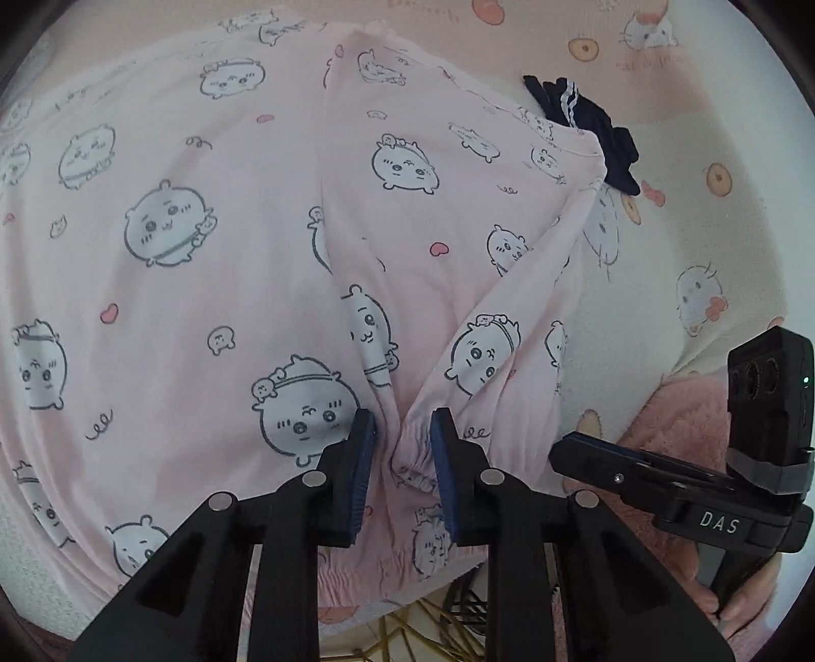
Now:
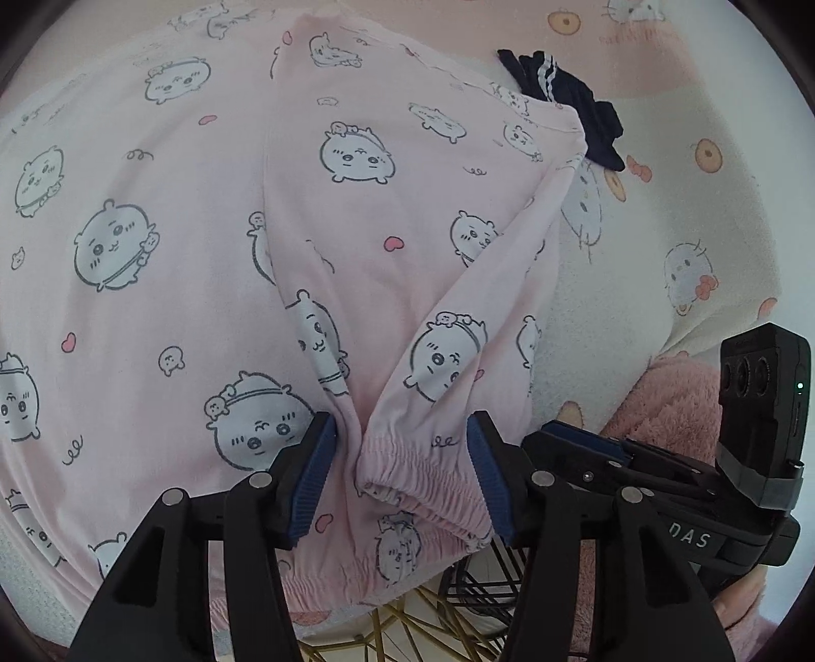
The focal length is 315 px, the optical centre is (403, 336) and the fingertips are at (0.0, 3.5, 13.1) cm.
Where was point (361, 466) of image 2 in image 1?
[398, 452]
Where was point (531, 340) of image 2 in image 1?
[558, 342]
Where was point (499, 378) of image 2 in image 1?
[530, 377]
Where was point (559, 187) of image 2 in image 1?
[581, 208]
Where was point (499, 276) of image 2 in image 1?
[532, 286]
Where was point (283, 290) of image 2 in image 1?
[339, 281]
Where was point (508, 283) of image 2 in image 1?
[540, 293]
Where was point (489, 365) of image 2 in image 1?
[521, 365]
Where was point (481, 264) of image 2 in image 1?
[514, 274]
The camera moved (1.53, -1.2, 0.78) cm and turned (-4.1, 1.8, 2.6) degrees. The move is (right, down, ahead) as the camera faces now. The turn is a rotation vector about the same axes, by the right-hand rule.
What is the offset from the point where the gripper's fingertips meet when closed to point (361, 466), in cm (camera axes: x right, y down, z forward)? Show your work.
Same point in image 1: (398, 452)
Lens distortion: small
Without the rotation = (398, 452) rotated by (4.1, -1.8, -2.6) degrees = (393, 427)
Disparity in y = 427 - 466 = -39 px
Pixels from centre = 427 - 336 = 91 px
Depth = (focal length · move down - pixels from centre · move ahead) / disparity = (315 · (-1.2) - 91 · 0.78) / (-39) = (-378 - 70.98) / (-39) = -448.98 / (-39) = 11.5 cm
Right of the camera ≈ -1.6 cm
Down from the camera ≈ 5.1 cm
Offset = (right, down, depth) - fingertips = (-1.6, 5.1, 11.5) - (0.0, 3.5, 13.1) = (-1.6, 1.6, -1.6) cm
Is that point where the fingertips would close? maybe
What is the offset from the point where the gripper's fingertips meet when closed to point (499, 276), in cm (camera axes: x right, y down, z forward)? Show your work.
Same point in image 1: (532, 286)
Lens distortion: too large to triangulate
Depth ≈ 15.3 cm
Right of the camera ≈ 4.9 cm
Down from the camera ≈ -3.1 cm
Offset = (right, down, depth) - fingertips = (4.9, -3.1, 15.3) - (0.0, 3.5, 13.1) = (4.9, -6.6, 2.2) cm
Is that point where the fingertips would close? no
